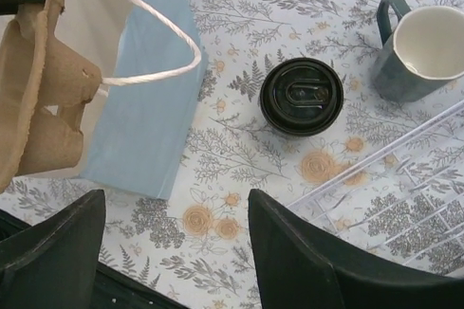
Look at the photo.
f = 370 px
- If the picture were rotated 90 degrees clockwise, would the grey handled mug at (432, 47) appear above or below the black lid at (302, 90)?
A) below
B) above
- A
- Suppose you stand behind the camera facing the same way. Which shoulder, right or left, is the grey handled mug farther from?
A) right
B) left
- B
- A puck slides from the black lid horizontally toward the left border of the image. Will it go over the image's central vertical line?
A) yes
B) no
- A
